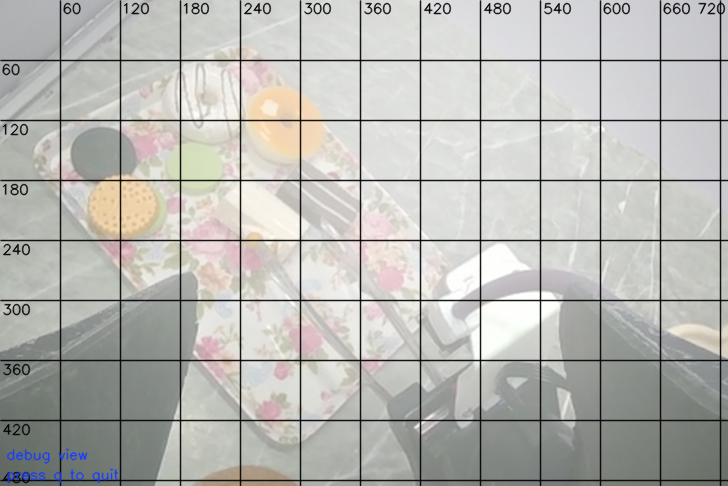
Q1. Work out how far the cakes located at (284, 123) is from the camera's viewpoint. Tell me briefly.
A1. The camera sees the cakes located at (284, 123) at a depth of 21.0 inches.

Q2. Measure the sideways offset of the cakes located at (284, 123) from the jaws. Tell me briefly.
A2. Laterally, the cakes located at (284, 123) lies away from the gripper tips by 3.9 inches left.

